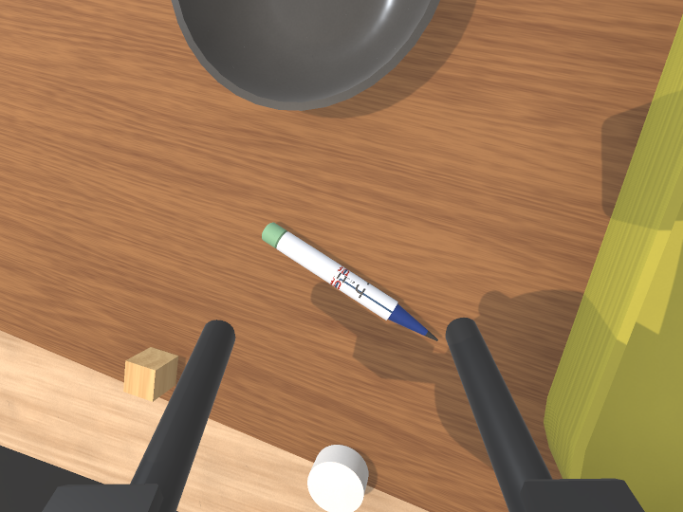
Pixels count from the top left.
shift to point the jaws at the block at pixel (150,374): Left: 3.8 in / down: 2.3 in
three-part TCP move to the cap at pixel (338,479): Left: 0.0 in / down: 3.7 in / forward: 0.2 in
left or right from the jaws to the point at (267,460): Left
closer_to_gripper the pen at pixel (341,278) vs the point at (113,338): The pen at pixel (341,278)
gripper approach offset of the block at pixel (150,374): 1.5 in
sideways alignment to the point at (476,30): Right: 2.1 in
